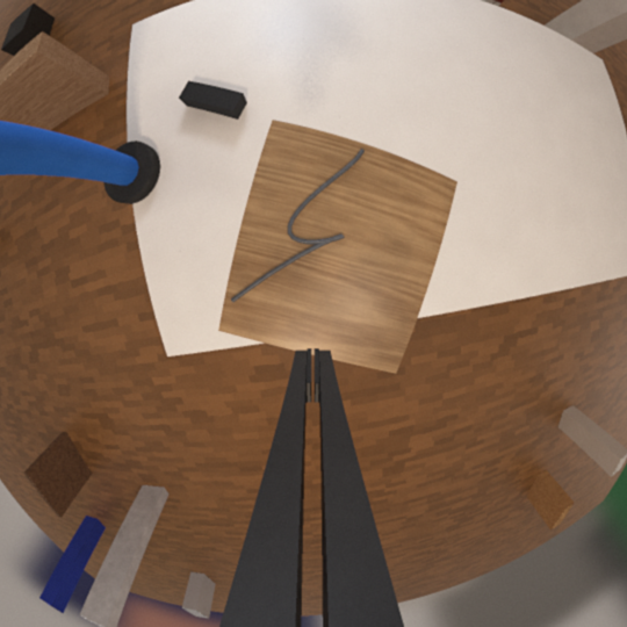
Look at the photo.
Prompt: Is the block at <214, 99> positioned less than 19cm from the arm's fingertips? Reply YES or NO.
Response: NO

Prompt: How far does point <256, 282> sit from the gripper fingertips (centimeters)? Roughly is fine.
Response: 27

Prompt: Should the hand be moved left or right to match up with point <224, 282>?
Response: left

